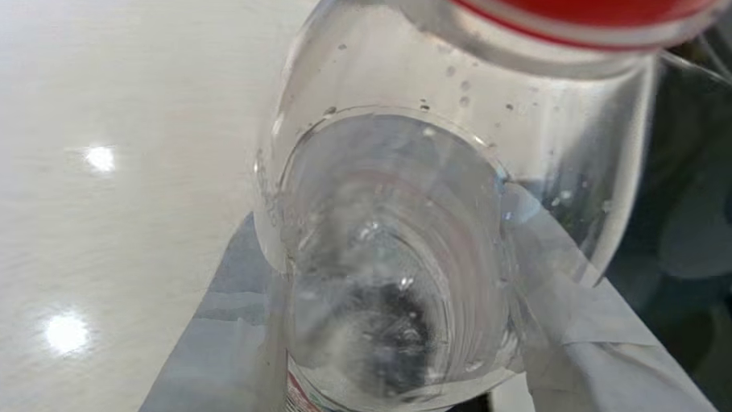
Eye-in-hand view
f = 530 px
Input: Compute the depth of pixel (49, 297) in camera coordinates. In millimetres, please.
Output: 383 mm, roughly.
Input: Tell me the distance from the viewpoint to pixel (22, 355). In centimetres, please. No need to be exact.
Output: About 36 cm from the camera.
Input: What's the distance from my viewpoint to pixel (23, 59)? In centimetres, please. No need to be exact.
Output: Close to 51 cm.
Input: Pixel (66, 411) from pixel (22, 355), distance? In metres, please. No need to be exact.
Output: Roughly 0.06 m.
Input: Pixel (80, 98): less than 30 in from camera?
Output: yes
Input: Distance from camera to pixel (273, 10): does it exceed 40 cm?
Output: yes
